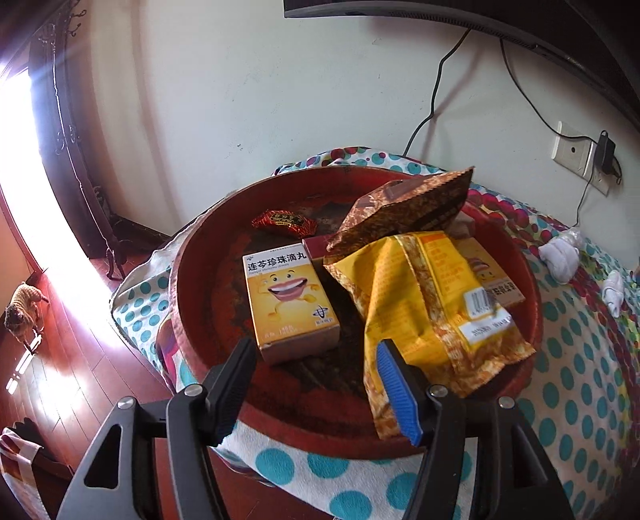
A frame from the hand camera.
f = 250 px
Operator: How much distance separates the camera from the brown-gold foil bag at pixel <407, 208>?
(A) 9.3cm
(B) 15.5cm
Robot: B
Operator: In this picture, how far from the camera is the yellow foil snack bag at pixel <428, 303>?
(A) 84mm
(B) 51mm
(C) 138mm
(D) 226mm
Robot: C
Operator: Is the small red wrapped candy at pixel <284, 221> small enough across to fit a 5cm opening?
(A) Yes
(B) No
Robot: A
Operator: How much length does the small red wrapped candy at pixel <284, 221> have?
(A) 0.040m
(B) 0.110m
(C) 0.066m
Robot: C
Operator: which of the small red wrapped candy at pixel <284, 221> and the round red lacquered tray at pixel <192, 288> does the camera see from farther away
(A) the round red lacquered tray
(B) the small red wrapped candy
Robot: B
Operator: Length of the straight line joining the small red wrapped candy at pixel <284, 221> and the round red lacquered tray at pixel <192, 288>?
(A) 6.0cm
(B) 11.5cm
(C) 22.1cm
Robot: B
